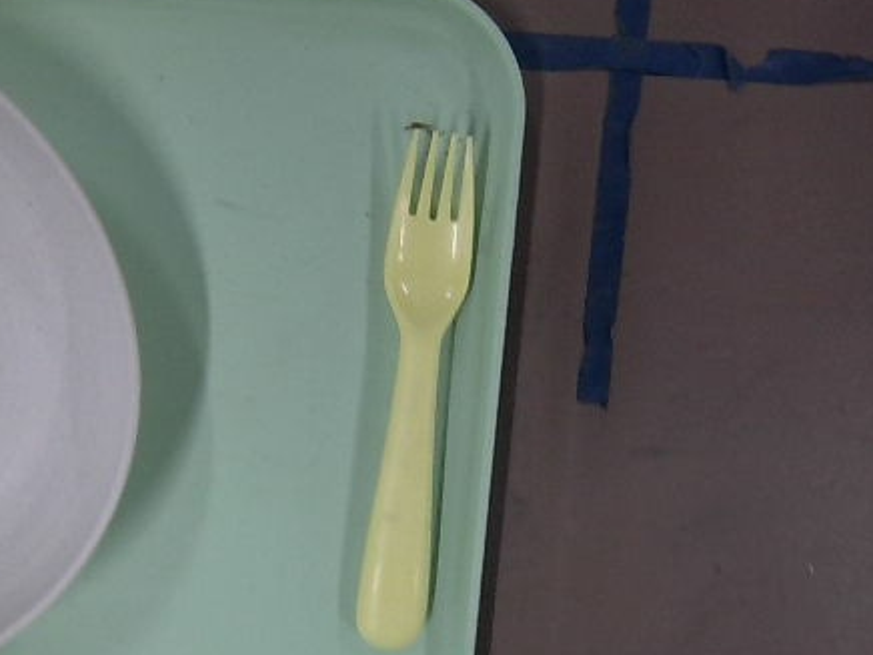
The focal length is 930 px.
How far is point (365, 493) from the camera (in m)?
0.292
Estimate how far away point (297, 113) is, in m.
0.266
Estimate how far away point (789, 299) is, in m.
0.287
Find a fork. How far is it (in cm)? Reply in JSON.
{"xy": [431, 225], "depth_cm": 26.9}
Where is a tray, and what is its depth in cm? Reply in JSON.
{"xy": [227, 111], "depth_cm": 26.5}
